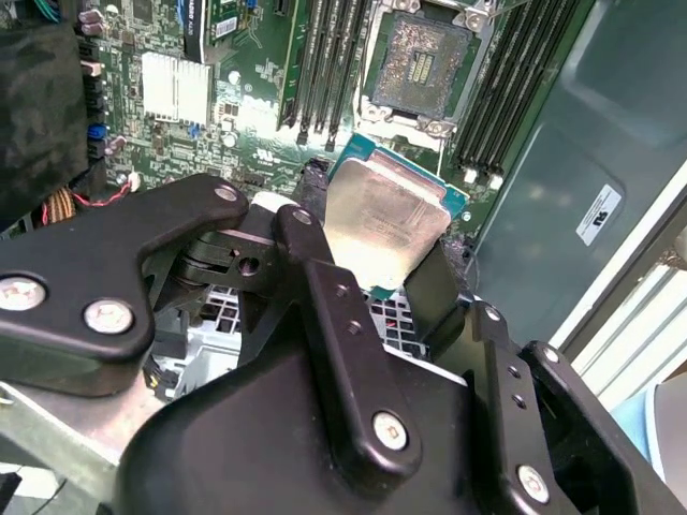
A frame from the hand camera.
Estimate the camera's range to the cpu located at column 386, row 215. [inches]

5.6

please estimate depth for pixel column 266, row 327
[inches]

3.8

How far does the camera sit from pixel column 512, row 393? [inches]

3.4

i need the depth for pixel column 506, row 314
[inches]

11.2

What depth does the camera see pixel column 542, row 461 at? [inches]

2.8

I need to know which of pixel column 564, row 320 and pixel column 524, row 39 is farther from the camera.

pixel column 524, row 39

